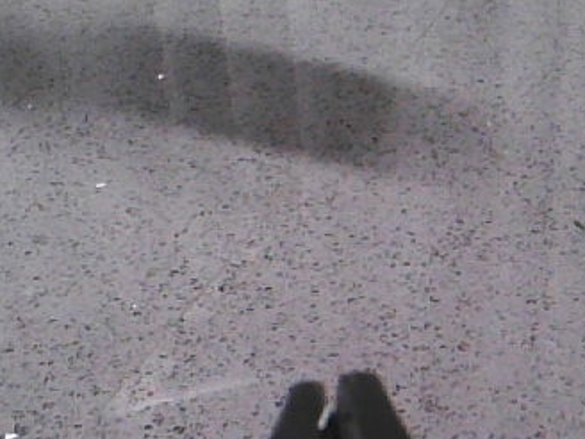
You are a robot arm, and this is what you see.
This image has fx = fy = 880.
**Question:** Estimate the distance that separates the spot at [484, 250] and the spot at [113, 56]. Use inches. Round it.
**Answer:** 9 in.

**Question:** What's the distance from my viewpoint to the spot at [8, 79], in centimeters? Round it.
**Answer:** 47 cm.

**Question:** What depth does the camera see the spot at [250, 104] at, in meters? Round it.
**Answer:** 0.44 m.

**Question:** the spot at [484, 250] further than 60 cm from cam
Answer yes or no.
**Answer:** No.

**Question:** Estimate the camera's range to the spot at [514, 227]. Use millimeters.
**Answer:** 366 mm.

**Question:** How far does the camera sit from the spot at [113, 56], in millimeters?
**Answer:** 482 mm.

